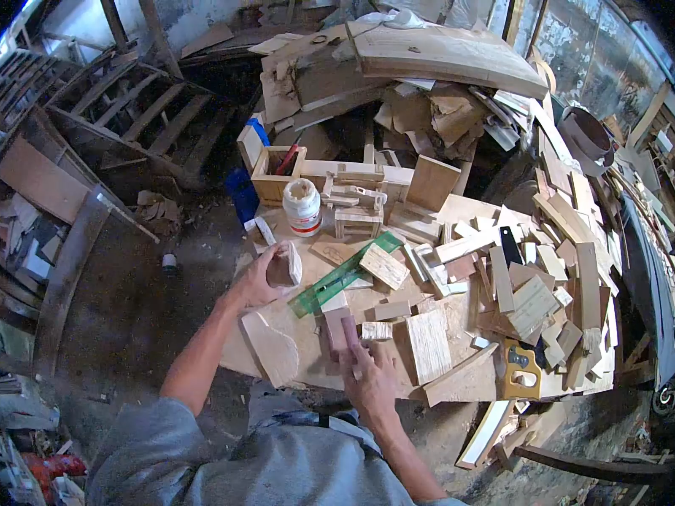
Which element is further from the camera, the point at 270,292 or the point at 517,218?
the point at 517,218

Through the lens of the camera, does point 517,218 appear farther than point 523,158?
No

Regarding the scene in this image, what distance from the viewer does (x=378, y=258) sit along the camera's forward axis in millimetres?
536

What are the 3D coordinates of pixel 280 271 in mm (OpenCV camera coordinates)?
(-124, 40, 554)

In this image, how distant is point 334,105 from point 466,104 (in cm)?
48.0

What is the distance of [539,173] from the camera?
26.64 inches

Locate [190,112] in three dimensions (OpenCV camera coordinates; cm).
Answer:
(-122.6, -119.8, 169.3)

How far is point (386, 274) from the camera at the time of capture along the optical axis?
0.53 m

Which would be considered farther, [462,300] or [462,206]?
[462,206]

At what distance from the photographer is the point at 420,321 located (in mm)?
484

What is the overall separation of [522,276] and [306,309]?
1.595ft

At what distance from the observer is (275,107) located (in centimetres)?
97.8

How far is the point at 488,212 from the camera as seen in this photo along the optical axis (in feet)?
2.06

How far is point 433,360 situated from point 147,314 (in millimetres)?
1622

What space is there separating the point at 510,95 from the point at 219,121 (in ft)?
6.71

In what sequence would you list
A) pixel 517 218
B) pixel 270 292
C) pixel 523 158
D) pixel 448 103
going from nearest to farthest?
pixel 270 292 → pixel 517 218 → pixel 448 103 → pixel 523 158

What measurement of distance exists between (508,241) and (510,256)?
0.129ft

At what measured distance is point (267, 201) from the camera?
0.62m

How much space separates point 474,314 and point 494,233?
0.21 metres

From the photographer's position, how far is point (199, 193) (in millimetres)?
1696

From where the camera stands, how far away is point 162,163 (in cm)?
158.3

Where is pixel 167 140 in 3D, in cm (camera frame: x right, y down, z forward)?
(-135.1, -92.1, 160.9)

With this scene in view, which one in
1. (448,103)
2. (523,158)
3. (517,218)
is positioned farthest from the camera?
(523,158)
